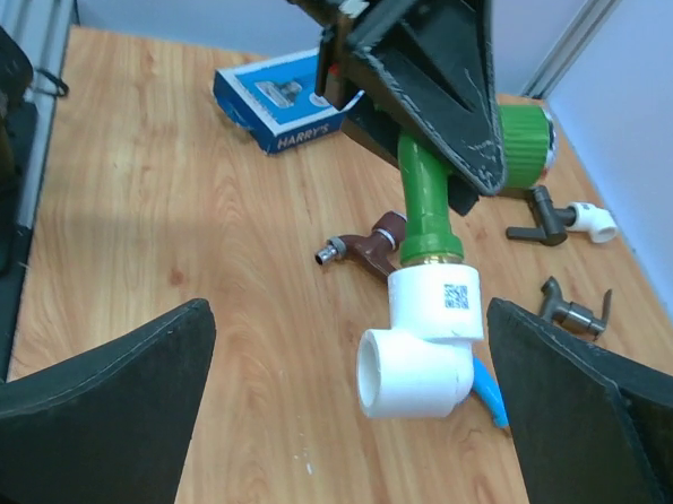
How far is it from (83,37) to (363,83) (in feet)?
1.697

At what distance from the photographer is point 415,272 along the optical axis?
0.195 metres

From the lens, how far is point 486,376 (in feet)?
1.460

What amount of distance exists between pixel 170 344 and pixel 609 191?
760 mm

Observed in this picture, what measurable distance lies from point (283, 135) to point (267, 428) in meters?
0.310

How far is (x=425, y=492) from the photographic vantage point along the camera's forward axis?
39.1 centimetres

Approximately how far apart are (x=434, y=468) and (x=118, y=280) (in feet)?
1.026

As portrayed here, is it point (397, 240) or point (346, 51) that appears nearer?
point (346, 51)

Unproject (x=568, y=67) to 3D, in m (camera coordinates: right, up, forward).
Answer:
(0.389, 0.310, 0.796)

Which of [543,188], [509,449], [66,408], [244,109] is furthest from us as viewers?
[543,188]

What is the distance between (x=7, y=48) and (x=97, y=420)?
14.39 inches

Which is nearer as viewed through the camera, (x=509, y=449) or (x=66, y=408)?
(x=66, y=408)

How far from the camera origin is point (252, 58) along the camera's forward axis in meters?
0.646

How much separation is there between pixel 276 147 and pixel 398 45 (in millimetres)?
365

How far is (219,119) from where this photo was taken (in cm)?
56.4

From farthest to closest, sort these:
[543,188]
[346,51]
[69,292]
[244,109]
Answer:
[543,188] > [244,109] > [69,292] > [346,51]

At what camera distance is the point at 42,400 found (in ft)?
0.256

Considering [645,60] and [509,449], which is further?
[645,60]

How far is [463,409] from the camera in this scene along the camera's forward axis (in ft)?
1.456

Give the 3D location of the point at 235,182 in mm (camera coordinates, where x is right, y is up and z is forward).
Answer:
(-106, 74, 518)

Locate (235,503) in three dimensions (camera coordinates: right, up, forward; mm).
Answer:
(-72, -182, 350)

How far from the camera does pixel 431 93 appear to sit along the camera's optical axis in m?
0.199

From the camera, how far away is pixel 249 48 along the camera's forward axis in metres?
0.697
